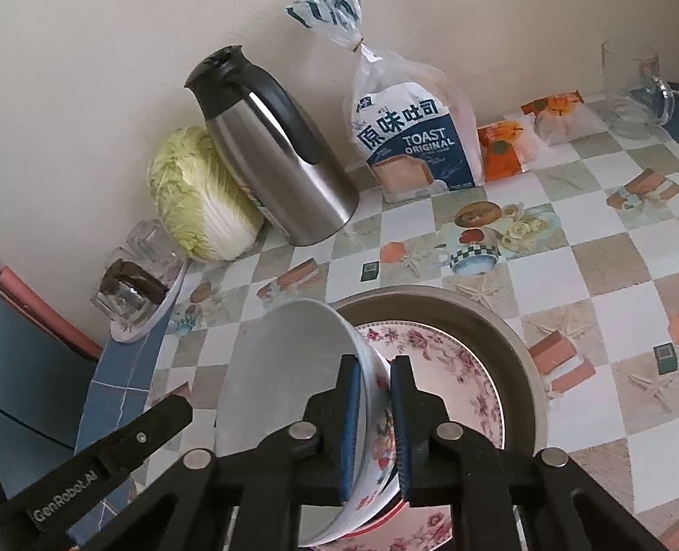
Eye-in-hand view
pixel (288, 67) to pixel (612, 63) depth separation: 6.4 inches.
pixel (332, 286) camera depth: 15.6 inches.
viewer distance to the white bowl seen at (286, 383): 6.9 inches.
